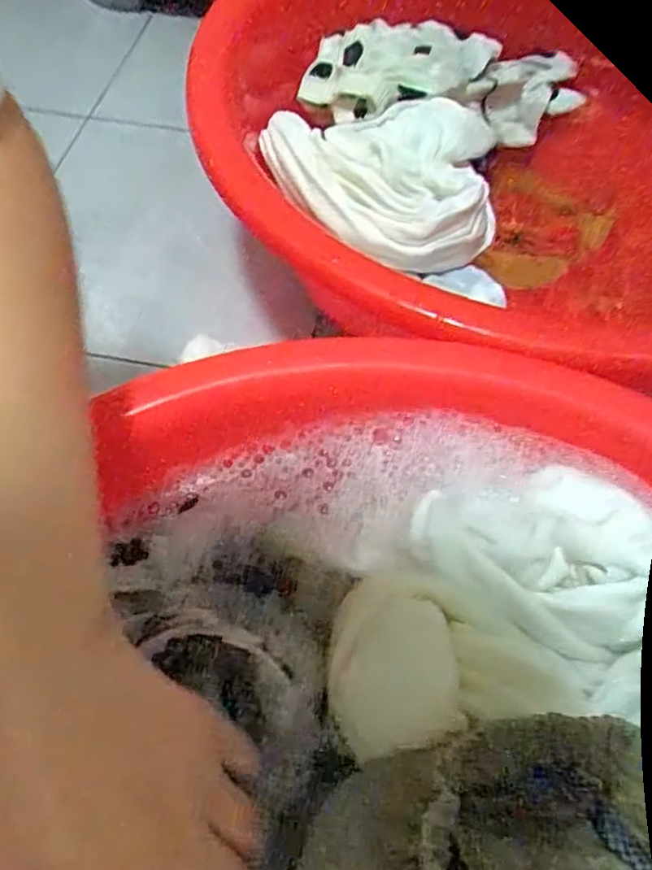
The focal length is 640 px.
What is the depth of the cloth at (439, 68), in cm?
51.8
